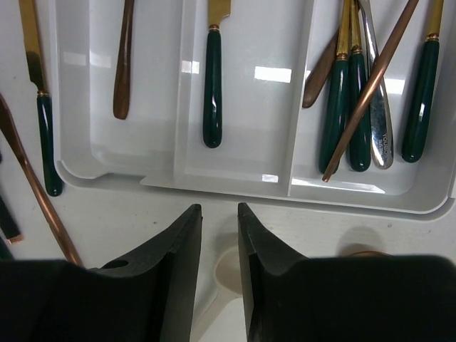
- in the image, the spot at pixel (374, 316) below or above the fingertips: below
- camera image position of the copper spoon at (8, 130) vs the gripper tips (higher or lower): higher
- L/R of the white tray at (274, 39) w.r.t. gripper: right
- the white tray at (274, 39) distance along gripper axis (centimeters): 12.2
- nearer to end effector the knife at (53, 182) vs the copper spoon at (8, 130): knife
